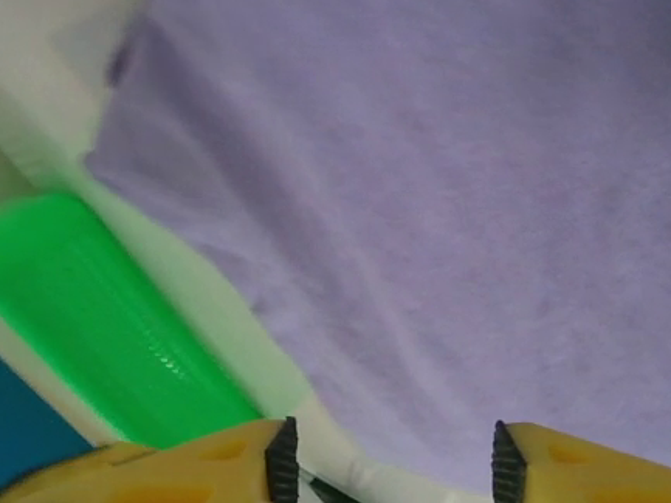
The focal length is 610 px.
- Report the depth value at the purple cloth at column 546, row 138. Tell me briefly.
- It's about 14.2 cm away.
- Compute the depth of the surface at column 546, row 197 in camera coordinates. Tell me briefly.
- About 15.5 cm.
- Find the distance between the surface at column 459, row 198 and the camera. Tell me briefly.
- The camera is 18.0 cm from the surface at column 459, row 198.
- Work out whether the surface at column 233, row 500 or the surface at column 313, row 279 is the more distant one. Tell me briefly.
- the surface at column 313, row 279
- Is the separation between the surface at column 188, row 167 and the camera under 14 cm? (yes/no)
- No.
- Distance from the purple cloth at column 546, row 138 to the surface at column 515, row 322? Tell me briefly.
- ~7.6 cm
